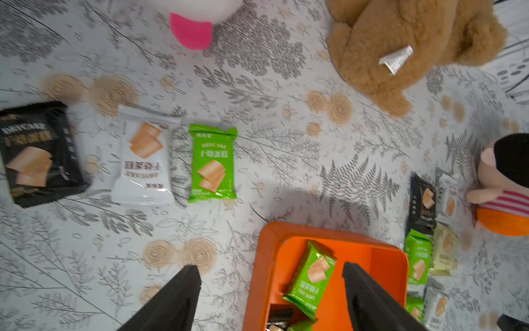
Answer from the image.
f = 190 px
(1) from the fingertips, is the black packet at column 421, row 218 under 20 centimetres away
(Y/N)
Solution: N
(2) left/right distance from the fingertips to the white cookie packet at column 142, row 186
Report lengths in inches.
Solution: left 4.9
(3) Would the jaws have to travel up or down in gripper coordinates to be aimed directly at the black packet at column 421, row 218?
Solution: down
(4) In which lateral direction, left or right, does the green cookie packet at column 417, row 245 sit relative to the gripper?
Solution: right
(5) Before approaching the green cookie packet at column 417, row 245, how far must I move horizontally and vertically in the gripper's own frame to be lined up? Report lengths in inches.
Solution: right 9.9, down 6.3
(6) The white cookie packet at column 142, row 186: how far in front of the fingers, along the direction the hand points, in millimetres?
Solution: 95
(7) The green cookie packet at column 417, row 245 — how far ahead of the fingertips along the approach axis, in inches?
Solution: 6.2
